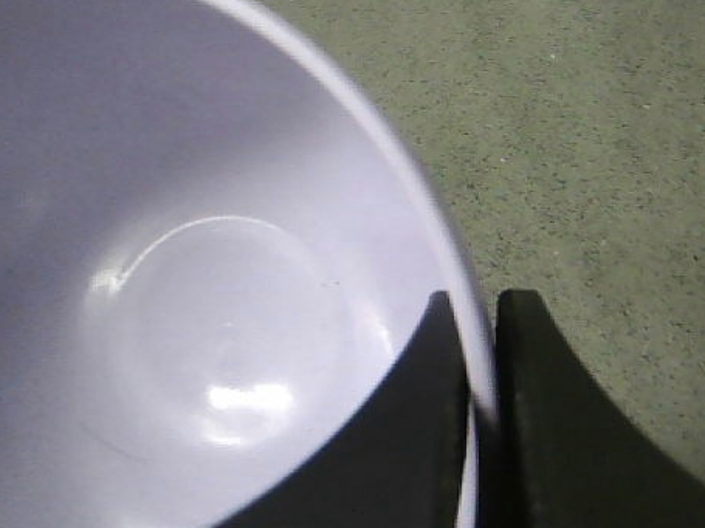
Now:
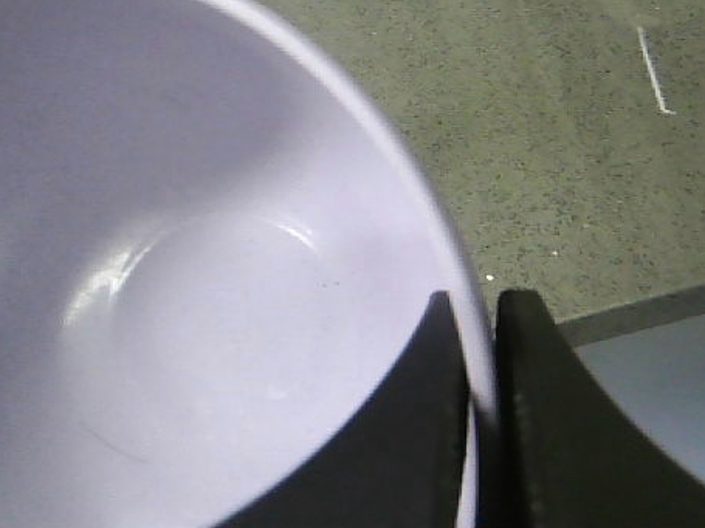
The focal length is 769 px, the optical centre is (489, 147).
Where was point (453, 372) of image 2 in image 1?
on the gripper
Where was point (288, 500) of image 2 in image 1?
on the gripper
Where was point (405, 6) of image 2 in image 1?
[693, 80]
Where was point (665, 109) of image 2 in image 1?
out of view
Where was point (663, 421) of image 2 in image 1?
out of view
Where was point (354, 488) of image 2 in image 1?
on the gripper
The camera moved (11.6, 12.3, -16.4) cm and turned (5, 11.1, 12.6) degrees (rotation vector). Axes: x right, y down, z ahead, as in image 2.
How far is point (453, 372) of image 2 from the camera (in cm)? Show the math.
Same point in image 1: it moves with the camera, so can't triangulate
Depth ≈ 9.0 cm
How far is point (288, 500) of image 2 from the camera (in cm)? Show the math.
Same point in image 1: it moves with the camera, so can't triangulate
Depth ≈ 6.5 cm
